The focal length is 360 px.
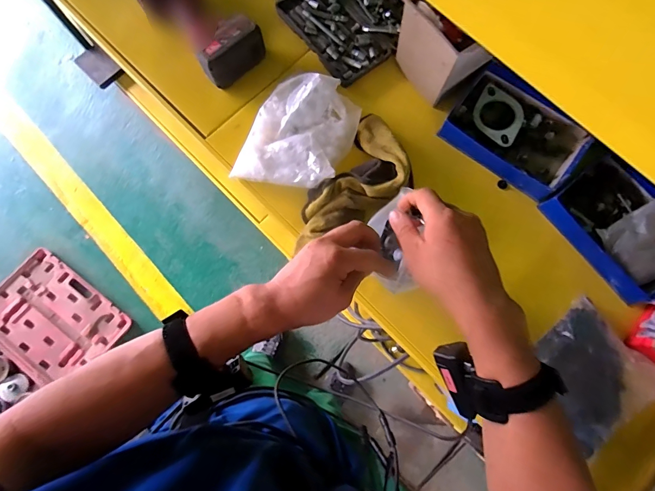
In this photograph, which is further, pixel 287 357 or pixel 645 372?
pixel 287 357

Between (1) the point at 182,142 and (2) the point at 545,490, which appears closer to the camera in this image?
(2) the point at 545,490

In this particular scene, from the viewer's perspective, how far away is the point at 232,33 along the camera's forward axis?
0.62 metres

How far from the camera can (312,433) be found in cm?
47.5

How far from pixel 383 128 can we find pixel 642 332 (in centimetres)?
52.6

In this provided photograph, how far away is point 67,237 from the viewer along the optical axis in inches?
55.41

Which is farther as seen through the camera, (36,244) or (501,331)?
(36,244)

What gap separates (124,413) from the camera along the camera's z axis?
31.3cm

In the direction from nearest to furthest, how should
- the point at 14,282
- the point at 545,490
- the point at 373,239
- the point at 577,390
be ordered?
the point at 545,490, the point at 373,239, the point at 577,390, the point at 14,282

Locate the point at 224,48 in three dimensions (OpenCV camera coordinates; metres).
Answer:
(-0.174, -0.331, 0.607)

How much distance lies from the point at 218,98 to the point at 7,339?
121.4 centimetres

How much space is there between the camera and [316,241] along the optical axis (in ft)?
1.20

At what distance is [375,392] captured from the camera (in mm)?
1339

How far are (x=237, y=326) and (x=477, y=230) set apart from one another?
243mm

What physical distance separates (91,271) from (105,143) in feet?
1.75

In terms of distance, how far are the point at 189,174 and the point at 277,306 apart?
50.77 inches

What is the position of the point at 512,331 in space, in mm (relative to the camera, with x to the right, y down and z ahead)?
(158, 73, 309)

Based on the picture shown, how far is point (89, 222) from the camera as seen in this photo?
1.41m

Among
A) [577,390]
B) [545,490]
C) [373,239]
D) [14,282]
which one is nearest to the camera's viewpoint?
[545,490]

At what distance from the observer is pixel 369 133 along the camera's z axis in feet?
2.05

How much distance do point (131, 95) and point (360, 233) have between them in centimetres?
132.3

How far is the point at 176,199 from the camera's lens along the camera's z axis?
1.47 meters

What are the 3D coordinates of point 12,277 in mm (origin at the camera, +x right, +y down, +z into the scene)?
(-1130, 116, 1296)
